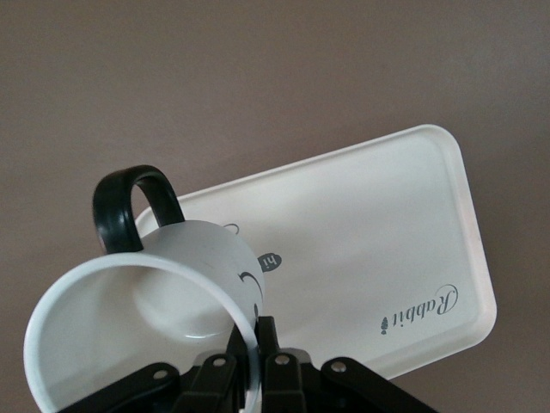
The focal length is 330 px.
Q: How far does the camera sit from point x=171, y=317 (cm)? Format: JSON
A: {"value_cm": 20.7}
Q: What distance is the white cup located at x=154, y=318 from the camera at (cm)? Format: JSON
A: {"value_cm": 20.1}
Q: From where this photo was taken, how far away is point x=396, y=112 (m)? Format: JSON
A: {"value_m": 0.310}
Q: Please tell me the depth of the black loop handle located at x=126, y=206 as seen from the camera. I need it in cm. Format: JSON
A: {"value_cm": 12.3}
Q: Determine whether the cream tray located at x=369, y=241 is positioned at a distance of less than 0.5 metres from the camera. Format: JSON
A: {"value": true}
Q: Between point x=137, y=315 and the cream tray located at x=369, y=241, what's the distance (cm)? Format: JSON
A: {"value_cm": 20.9}
